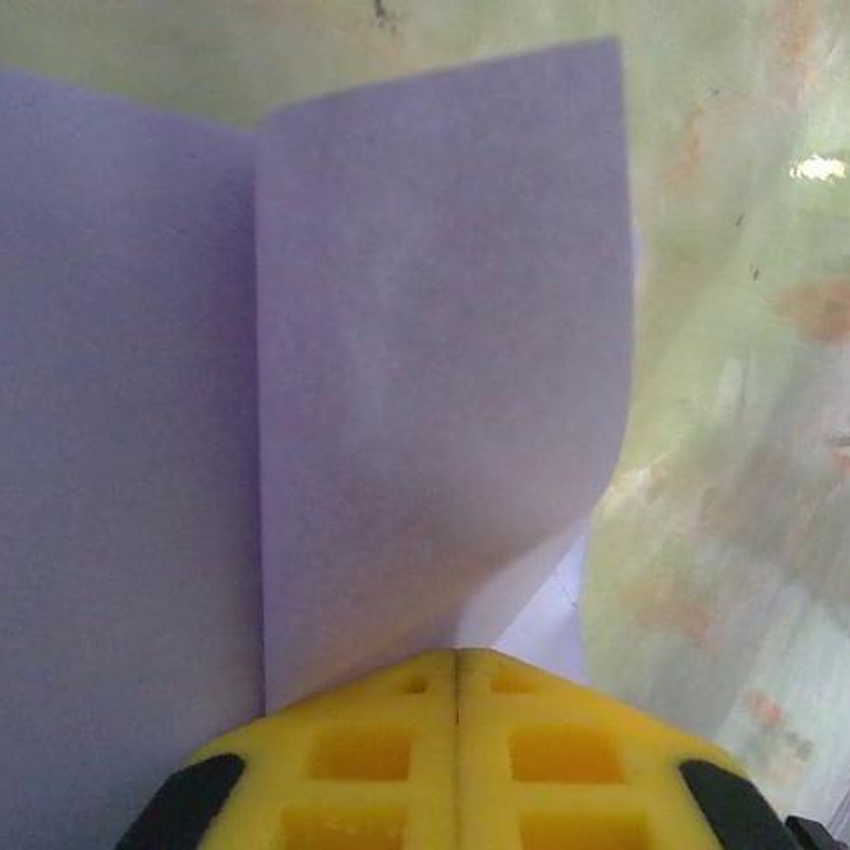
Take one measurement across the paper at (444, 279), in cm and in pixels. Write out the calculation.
True span ≈ 6.4 cm
Edges: (440, 73), (453, 618)
Span in pixels = √((453 − 440)² + (618 − 73)²) = 545 px
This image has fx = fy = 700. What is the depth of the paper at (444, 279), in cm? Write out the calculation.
Distance from the camera = focal length × true span / span in pixels = 700 × 6.4 / 545 = 8.2 cm
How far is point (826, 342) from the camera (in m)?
0.194
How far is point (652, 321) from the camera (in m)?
0.116
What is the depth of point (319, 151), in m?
0.062
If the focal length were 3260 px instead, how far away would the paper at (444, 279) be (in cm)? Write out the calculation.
Distance from the camera = focal length × true span / span in pixels = 3260 × 6.4 / 545 = 38.3 cm
